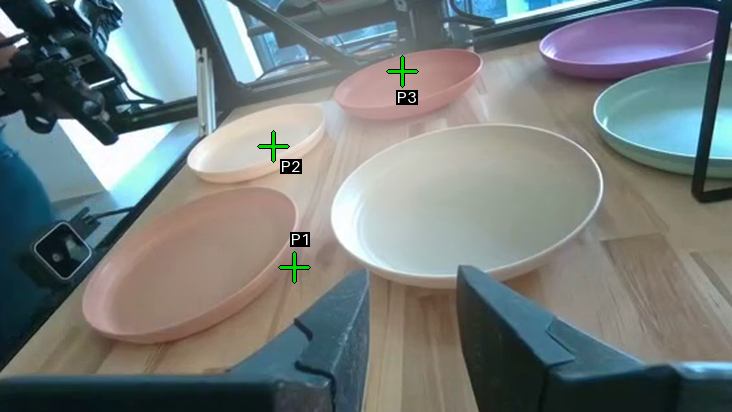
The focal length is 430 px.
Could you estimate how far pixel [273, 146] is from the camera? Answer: 555 millimetres
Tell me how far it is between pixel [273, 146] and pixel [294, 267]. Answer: 256 millimetres
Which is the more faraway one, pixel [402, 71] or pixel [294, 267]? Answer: pixel [402, 71]
